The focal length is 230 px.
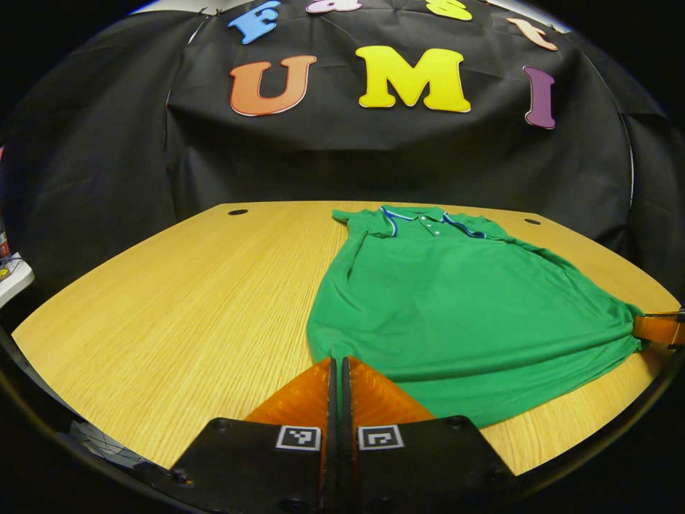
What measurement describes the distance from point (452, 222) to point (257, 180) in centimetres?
60.2

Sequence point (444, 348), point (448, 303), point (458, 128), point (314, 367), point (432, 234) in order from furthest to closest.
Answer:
point (458, 128)
point (432, 234)
point (448, 303)
point (444, 348)
point (314, 367)

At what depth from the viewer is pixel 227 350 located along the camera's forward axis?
0.15 metres

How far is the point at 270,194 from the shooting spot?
0.70 m

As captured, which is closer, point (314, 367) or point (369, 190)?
point (314, 367)

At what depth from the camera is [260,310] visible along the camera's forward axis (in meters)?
0.20

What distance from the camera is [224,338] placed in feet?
0.54

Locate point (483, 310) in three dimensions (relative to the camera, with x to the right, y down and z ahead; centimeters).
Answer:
(14.1, 6.0, 18.9)

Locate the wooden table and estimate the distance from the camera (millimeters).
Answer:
(184, 300), 205 millimeters

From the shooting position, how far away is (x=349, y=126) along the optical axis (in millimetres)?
567

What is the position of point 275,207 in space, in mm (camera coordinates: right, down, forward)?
(-178, -150, 568)

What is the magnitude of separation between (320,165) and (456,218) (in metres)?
0.43

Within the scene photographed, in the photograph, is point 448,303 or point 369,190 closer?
point 448,303

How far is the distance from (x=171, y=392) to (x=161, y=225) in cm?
77.3

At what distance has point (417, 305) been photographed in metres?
0.20

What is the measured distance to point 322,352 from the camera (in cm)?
15.2

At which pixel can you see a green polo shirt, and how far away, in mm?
(463, 300), 206 mm

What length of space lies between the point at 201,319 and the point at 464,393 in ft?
0.78

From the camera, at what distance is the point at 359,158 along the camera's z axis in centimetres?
61.6
